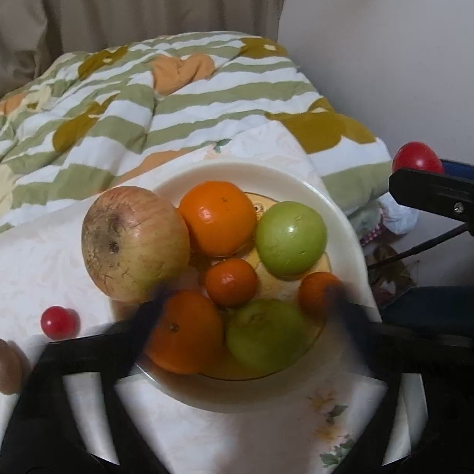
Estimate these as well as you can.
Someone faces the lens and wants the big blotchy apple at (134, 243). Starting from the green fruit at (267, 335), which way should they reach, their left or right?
right
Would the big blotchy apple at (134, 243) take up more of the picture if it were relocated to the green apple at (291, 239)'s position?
no
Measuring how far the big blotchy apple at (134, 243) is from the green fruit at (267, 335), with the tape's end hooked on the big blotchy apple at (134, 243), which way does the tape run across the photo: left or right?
right
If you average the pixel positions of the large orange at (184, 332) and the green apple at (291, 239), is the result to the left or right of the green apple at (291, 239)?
left
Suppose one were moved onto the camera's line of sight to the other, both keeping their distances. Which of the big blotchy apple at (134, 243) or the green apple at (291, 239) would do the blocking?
the big blotchy apple
